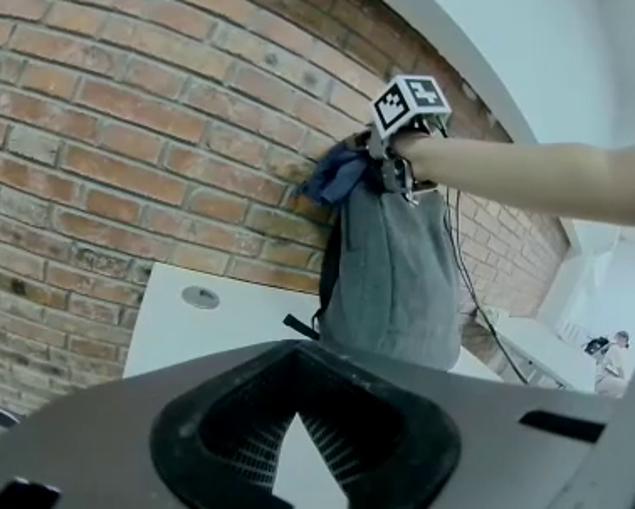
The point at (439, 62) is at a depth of 52 cm.
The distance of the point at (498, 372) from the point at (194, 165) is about 265 cm.
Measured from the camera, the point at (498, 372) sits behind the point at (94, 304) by 152 cm.
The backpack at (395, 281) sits 37 cm from the camera.
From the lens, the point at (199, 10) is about 28 cm away.
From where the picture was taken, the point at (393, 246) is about 40 cm away.
